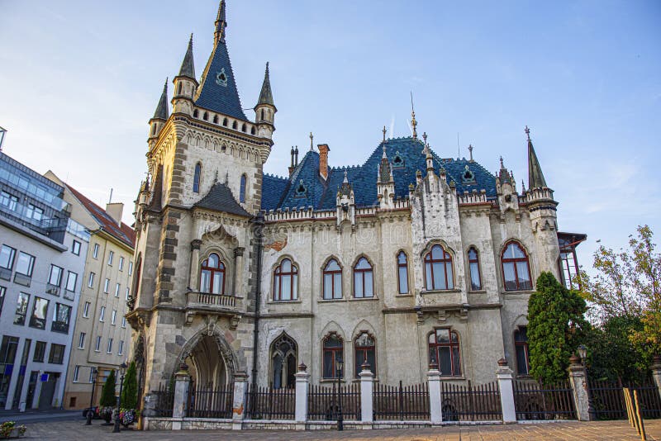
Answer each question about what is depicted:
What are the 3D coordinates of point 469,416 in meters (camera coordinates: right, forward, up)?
(5.53, 19.47, -7.80)

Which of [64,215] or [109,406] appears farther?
[64,215]

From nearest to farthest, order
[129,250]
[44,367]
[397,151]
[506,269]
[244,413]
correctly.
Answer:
[244,413], [506,269], [397,151], [44,367], [129,250]

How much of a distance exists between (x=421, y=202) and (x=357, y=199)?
4.32 m

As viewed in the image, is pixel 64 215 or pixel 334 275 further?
pixel 64 215

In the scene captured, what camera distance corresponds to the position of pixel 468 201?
24.6 m

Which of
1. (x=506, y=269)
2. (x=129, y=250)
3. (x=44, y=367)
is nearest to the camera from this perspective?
(x=506, y=269)

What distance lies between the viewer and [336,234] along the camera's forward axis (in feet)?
84.4

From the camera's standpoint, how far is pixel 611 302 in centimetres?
2188

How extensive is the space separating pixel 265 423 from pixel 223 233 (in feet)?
31.4

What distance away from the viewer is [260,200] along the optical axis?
26.8 meters

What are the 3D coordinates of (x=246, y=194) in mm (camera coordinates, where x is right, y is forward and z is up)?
(-4535, 26484, 1408)

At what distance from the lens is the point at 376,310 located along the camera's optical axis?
79.2 ft

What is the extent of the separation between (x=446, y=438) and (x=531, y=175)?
52.9ft

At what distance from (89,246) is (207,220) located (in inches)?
909

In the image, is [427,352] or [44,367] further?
[44,367]

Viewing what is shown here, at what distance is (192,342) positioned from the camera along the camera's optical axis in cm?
2228

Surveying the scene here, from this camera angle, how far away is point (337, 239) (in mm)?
25656

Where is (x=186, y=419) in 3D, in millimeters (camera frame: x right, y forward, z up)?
(-5755, 19547, -7965)

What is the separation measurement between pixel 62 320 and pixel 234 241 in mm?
22018

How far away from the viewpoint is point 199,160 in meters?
25.4

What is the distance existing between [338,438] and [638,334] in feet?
40.6

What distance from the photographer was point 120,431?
19531mm
